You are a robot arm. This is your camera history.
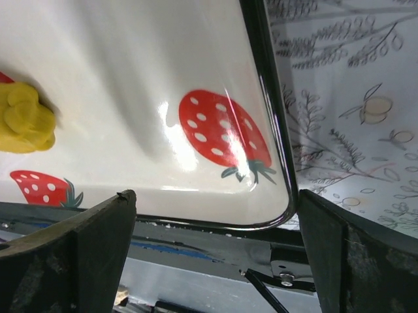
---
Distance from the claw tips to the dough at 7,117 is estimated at 0.11 m.
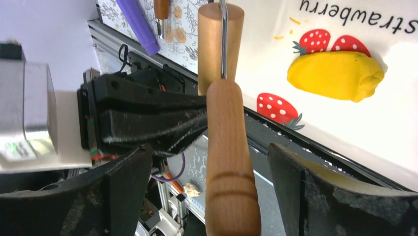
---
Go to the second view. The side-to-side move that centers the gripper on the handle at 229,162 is 0.01 m right.
